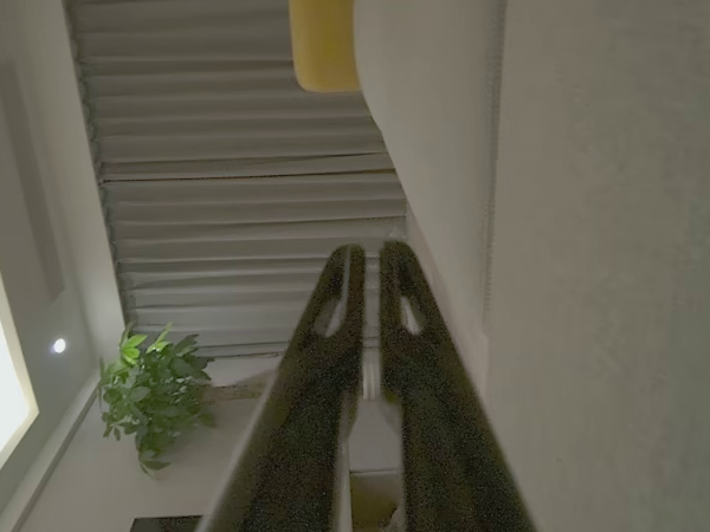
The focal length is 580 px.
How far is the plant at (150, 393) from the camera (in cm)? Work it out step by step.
Physical span ~ 74.3 cm
Edges: (104, 433), (198, 354)
Apparent span = sqrt((198 - 104)**2 + (433 - 354)**2) = 123 px
Distance from the camera = focal length * physical span / apparent span = 580 * 74.3 / 123 = 350.4 cm
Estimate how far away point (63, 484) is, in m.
3.29
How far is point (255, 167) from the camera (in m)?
3.98
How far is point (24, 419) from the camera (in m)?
3.24
